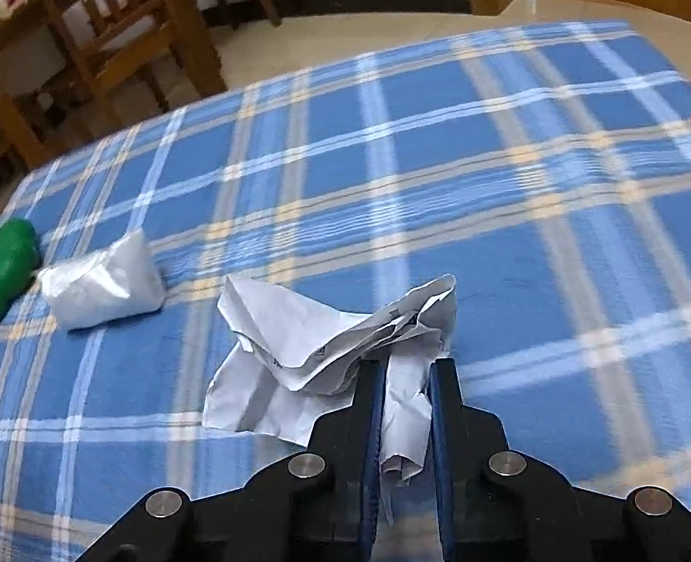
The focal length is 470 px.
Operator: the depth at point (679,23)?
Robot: Approximately 116.8 cm
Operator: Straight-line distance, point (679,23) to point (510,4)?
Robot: Approximately 66.8 cm
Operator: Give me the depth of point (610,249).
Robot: Approximately 15.4 cm
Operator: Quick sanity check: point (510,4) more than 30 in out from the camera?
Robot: Yes
